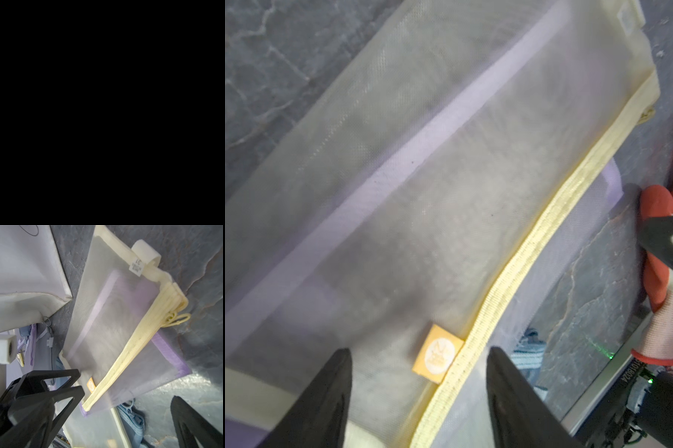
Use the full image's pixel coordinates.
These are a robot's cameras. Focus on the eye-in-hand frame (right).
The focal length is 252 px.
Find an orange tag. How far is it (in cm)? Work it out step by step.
Position in the image: (438, 354)
Edge pixels: (424, 377), (449, 332)
Apparent size = sqrt((449 - 424)^2 + (377 - 332)^2) = 51 px
True size: about 2.5 cm
Depth = focal length * true size / apparent size = 252 * 2.5 / 51 = 12.4 cm
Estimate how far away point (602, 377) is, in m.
0.241
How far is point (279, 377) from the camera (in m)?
0.097
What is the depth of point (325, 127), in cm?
8.8
